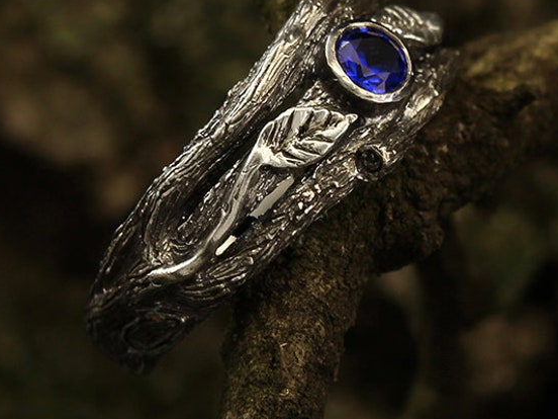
1. what depth is the bezel setting at
A) 3 centimeters
B) 9 centimeters
C) 2 centimeters
D) 5 centimeters
B
2. depth of the silver ring at pixel x=271, y=163
A) 8 centimeters
B) 12 centimeters
A
3. how big is the silver ring at pixel x=271, y=163 lengthwise
A) 2 centimeters
B) 8 centimeters
C) 1 centimeter
D) 4 centimeters
A
4. Camera distance of the round cut sapphire?
A) 2 centimeters
B) 4 centimeters
C) 9 centimeters
C
